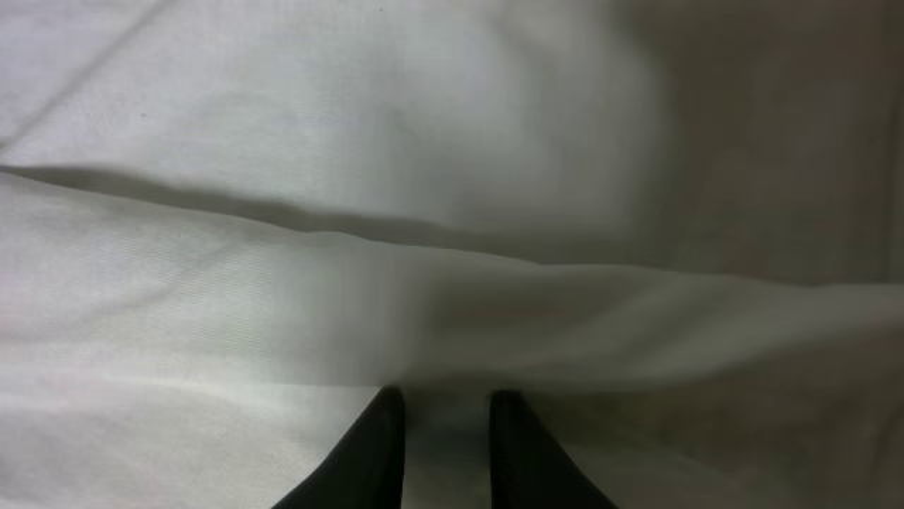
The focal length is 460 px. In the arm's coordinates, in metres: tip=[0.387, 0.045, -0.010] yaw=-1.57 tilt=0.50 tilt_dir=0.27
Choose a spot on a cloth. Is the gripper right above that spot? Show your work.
Cloth: at (454, 198)
Spot straight below the gripper: (448, 417)
Error right in the image ≈ 0.001 m
Error up in the image ≈ 0.047 m
Image right, in the arm's axes = (cos(yaw), sin(yaw)) = (cos(-1.57), sin(-1.57)) = (0.001, -1.000)
Image up, in the arm's axes = (-sin(yaw), cos(yaw)) = (1.000, 0.001)
Move = error right × image right + error up × image up = 0.001 × (0.001, -1.000) + 0.047 × (1.000, 0.001) = (0.047, -0.001) m
Target = tip + move = (0.387, 0.045) + (0.047, -0.001) = (0.434, 0.044) m
Length of the move = √(0.047² + (-0.001)²) = 0.047 m
Lined up (within 0.02 m)? 0.047 ≥ 0.02, so no
